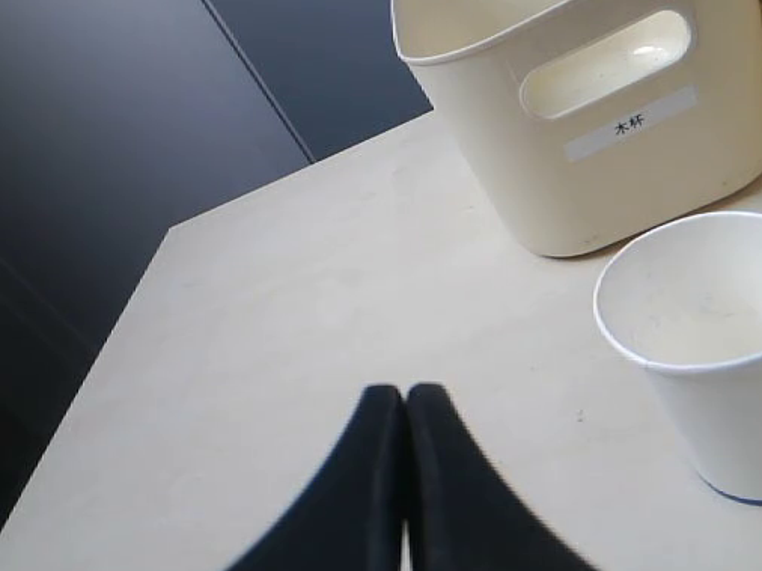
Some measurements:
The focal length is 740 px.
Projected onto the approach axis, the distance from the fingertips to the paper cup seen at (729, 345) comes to 7 in.
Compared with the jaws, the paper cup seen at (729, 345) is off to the right.
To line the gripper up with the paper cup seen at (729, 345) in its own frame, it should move 5 in to the right and 3 in down.
